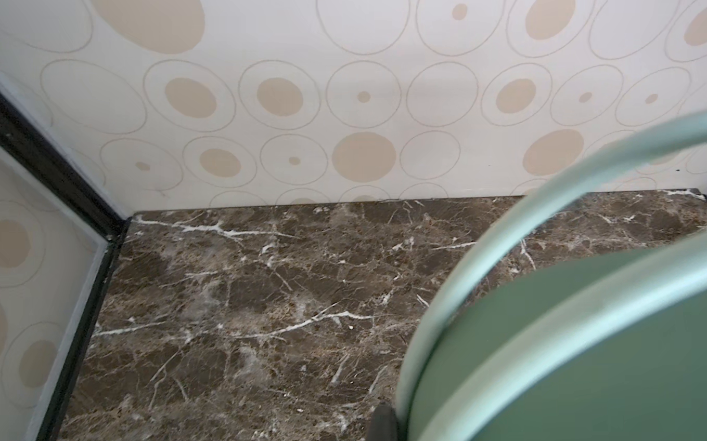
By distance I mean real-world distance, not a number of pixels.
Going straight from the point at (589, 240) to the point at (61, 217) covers 0.87 metres.
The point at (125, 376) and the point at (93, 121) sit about 0.32 metres from each other.
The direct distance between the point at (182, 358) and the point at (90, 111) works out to 0.33 metres.
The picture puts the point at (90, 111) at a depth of 0.51 metres.
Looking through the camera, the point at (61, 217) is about 0.60 metres away.
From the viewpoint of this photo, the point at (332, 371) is 0.50 metres away.
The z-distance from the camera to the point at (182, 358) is 0.52 metres.
